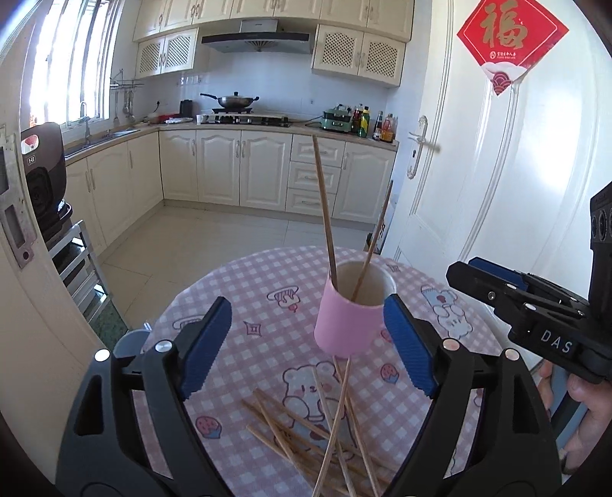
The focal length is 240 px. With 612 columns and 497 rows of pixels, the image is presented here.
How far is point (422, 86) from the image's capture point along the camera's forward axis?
1213 mm

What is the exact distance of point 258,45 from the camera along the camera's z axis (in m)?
1.46

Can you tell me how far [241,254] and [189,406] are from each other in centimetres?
138.3

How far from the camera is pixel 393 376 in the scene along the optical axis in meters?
0.25

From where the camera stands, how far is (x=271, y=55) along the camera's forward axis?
1697 millimetres

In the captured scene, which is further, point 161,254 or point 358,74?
point 358,74

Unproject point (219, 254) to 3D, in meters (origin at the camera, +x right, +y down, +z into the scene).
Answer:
(-0.592, 0.123, 1.497)

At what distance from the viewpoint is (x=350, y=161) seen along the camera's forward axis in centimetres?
171.9

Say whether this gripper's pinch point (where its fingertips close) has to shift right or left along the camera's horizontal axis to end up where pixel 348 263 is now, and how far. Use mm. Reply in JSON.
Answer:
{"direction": "right", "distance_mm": 48}

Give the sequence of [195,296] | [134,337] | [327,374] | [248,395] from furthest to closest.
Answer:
[134,337] > [195,296] > [327,374] > [248,395]

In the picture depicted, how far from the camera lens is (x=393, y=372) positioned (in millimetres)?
258

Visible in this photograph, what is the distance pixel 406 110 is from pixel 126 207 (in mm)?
2239

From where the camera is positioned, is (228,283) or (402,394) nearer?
(402,394)

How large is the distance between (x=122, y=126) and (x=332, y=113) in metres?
1.99

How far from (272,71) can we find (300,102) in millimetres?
416

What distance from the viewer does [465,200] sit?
53.5 centimetres

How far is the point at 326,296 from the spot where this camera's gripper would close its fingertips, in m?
0.13

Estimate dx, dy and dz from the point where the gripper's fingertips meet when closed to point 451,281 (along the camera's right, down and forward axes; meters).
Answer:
(0.097, -0.004, 0.005)

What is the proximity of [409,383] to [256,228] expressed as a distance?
1.69 meters

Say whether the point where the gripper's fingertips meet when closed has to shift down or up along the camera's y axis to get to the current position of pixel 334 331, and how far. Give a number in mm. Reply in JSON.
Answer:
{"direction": "down", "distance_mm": 73}

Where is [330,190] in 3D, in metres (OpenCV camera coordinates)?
(0.178, -0.360, 1.855)

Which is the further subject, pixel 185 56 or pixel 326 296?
pixel 185 56

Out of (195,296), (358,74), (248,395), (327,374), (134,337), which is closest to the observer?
(248,395)

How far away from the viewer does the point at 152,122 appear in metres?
1.81

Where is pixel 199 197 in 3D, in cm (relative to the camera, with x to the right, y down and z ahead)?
(-96.5, -34.5, 193.4)

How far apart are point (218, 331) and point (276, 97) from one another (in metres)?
2.27

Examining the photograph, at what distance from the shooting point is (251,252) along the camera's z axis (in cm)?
156.9
